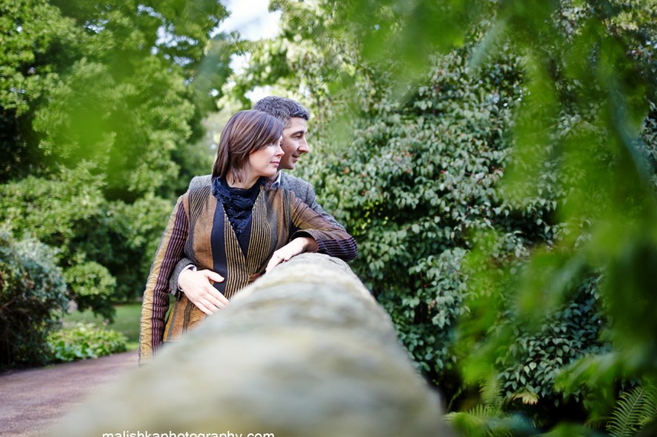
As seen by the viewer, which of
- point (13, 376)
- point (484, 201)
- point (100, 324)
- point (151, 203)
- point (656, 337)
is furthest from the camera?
point (100, 324)

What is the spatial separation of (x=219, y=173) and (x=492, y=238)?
135 cm

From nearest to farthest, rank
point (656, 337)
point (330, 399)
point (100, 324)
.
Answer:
point (330, 399)
point (656, 337)
point (100, 324)

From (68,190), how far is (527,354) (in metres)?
12.7

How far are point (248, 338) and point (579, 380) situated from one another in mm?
1162

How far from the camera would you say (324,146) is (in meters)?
8.01

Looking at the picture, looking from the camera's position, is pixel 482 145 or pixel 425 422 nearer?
pixel 425 422

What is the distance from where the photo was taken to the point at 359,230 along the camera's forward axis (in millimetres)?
8058

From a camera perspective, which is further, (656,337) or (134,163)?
(134,163)

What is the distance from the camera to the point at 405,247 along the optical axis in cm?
763

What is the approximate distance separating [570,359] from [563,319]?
440 millimetres

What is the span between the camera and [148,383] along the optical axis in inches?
23.1

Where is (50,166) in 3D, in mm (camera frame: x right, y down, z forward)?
(-1470, -273, 3113)

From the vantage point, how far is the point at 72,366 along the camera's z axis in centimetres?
1125

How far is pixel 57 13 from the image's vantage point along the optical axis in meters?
1.71

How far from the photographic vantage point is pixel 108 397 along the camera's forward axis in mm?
572

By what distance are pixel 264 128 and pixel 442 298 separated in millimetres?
4720

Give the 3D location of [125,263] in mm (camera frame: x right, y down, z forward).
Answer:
(-6285, 1393, 18272)

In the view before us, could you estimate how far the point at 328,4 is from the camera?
1.61 metres

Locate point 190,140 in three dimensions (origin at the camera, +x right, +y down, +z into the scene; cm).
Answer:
(-489, -276, 2105)

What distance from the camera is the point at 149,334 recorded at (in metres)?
2.65

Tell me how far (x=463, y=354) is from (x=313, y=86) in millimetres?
1236

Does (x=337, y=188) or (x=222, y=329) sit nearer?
(x=222, y=329)
